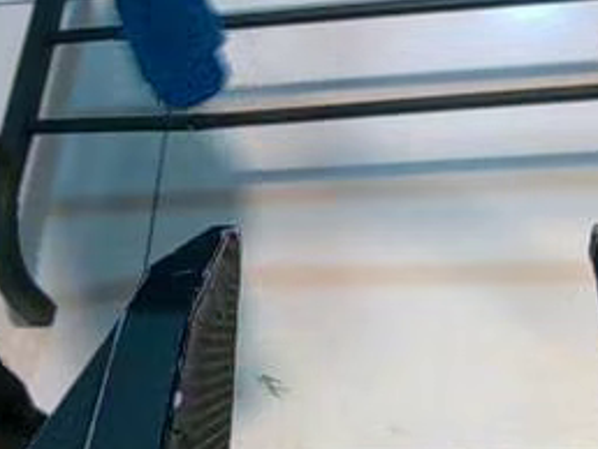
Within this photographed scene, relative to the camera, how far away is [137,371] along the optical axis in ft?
0.272

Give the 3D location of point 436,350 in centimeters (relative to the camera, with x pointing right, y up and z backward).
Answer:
(12.9, -11.4, -86.5)

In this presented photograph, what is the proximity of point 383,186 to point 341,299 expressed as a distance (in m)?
0.124

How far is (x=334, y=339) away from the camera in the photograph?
0.885 m

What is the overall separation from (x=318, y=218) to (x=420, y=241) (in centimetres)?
10.5

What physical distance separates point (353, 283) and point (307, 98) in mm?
217

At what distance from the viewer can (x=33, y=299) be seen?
2.921 feet

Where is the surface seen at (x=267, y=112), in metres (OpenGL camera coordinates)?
(-0.028, 0.108, -0.876)

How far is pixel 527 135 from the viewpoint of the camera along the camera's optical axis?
930 millimetres

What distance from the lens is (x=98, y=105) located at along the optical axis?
1034mm

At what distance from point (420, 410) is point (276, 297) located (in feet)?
0.569

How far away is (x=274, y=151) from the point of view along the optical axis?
972mm

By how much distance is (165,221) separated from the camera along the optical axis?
3.157 ft

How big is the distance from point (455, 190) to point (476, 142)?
59mm

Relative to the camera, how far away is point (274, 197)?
0.951 meters

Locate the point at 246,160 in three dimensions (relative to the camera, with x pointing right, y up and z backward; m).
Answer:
(-0.052, 0.068, -0.974)

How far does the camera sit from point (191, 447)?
8.4 centimetres
